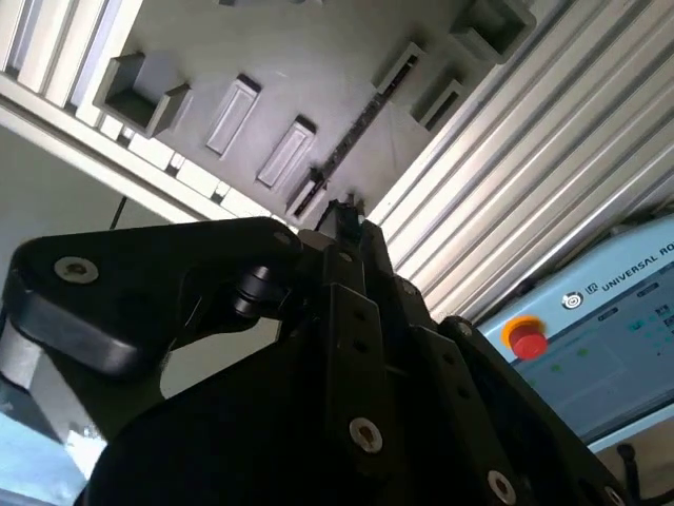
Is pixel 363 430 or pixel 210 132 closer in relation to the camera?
pixel 363 430

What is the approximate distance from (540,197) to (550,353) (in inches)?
5.85

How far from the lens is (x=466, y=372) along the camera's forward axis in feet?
0.297

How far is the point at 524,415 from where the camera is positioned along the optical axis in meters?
0.091

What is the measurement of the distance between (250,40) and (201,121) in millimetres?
65

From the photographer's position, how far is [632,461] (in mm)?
1720

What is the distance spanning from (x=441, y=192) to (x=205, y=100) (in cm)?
19.0

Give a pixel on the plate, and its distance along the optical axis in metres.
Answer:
(275, 63), 0.278 metres

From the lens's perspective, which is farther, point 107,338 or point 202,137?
point 202,137

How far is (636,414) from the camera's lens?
1.384 feet

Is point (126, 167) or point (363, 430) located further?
point (126, 167)

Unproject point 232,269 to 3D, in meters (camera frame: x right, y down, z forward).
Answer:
(-0.024, 0.004, 0.096)

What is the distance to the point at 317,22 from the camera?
26.6cm

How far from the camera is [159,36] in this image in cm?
27.0

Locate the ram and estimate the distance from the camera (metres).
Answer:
(353,131), 0.300 metres

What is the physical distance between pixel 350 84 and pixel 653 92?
21.9cm

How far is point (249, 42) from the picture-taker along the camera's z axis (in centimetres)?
27.2

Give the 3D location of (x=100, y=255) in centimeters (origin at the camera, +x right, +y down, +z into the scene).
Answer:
(-4.3, 0.1, 7.6)

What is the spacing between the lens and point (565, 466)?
0.255 feet
